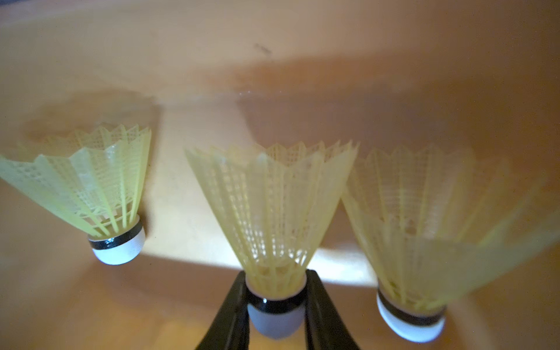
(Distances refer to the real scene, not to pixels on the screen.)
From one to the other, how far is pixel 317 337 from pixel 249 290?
0.029m

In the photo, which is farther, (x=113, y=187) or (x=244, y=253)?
(x=113, y=187)

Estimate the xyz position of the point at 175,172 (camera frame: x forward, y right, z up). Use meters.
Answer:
(0.127, -0.065, -0.001)

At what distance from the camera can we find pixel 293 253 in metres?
0.074

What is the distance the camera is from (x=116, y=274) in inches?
5.85

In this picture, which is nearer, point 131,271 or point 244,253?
point 244,253

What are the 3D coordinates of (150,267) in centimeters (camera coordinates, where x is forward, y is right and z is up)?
(14.3, -9.2, -6.5)

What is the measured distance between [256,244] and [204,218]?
2.67 inches

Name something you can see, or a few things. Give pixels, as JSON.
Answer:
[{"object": "held shuttlecock", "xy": [272, 218]}]

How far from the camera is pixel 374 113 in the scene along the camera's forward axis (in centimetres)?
9.8

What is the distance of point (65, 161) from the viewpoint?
0.274ft

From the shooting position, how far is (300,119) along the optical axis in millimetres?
104

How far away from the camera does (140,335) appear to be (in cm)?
12.9

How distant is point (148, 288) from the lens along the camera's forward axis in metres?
0.145

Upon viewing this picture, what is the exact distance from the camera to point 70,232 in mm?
131

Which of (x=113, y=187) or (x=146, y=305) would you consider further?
(x=146, y=305)

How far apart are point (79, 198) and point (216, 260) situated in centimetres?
7.8

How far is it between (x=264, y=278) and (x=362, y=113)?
0.280ft
